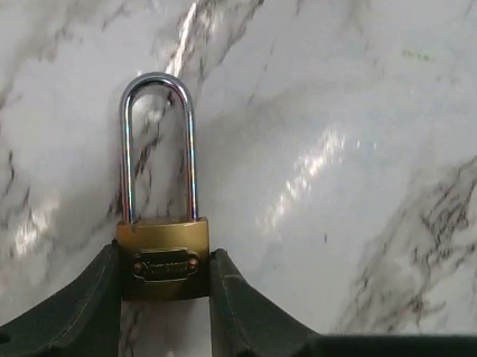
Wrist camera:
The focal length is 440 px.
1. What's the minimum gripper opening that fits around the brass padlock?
2.6 centimetres
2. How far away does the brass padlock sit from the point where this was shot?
13.8 centimetres
